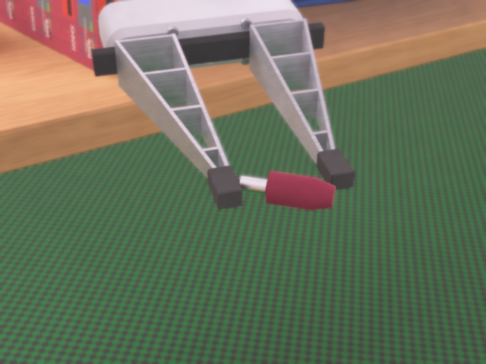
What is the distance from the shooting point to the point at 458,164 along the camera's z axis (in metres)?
2.515

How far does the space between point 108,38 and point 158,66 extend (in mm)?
25

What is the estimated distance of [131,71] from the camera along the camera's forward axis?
339 mm

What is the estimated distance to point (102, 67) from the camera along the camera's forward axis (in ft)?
1.163

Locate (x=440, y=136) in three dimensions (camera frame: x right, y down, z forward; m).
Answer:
(0.668, -0.155, 2.714)

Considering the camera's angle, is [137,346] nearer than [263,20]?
No

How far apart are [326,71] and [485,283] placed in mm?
1389

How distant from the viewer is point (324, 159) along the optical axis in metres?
0.292

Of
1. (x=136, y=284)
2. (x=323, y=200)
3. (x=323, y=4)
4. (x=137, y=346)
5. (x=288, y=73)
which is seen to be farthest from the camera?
(x=136, y=284)

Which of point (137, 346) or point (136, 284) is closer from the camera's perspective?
point (137, 346)

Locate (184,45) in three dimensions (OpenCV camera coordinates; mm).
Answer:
(-26, -61, 359)

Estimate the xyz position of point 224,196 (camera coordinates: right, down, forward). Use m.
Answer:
(-0.006, 0.005, 0.276)

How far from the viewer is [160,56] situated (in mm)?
357

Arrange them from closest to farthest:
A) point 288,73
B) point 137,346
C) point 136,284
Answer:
point 288,73 → point 137,346 → point 136,284

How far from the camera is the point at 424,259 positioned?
2.015m

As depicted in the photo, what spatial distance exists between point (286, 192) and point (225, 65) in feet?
1.265

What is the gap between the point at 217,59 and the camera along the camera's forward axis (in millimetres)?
368

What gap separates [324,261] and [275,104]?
1.681 meters

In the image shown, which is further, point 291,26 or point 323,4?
point 323,4

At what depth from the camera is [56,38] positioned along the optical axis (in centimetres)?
66.1

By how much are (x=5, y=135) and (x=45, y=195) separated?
1792 mm

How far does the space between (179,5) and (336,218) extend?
185.0 cm

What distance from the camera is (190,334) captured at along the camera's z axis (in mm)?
1725
